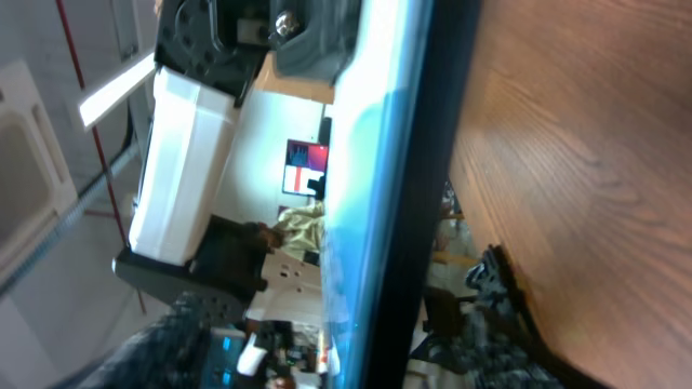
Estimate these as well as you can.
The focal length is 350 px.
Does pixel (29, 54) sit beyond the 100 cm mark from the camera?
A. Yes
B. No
A
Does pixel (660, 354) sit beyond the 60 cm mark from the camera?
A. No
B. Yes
A
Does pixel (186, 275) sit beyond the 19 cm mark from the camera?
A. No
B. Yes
B
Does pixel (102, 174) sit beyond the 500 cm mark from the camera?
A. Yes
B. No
B
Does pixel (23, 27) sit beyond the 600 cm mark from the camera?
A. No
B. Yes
A
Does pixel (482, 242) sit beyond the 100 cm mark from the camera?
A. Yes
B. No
B
